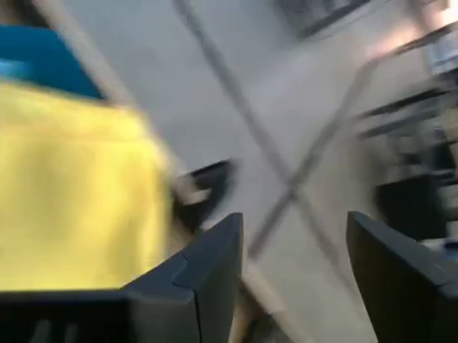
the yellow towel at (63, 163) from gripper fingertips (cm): 13.8
